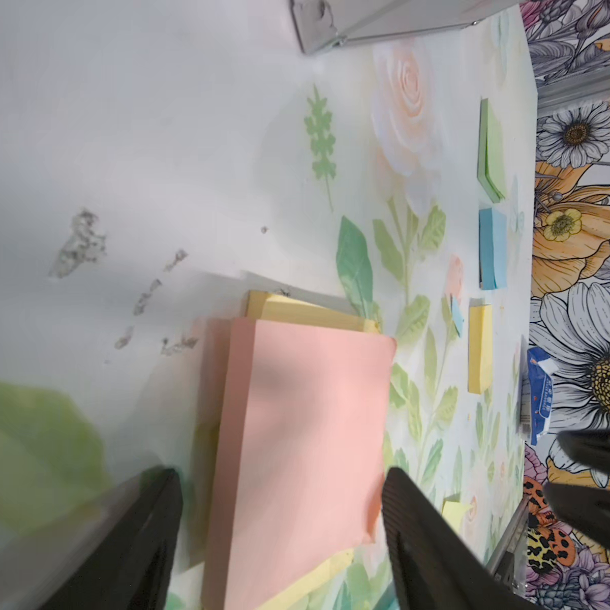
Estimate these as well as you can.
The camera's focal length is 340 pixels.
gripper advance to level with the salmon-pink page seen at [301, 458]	1.0 centimeters
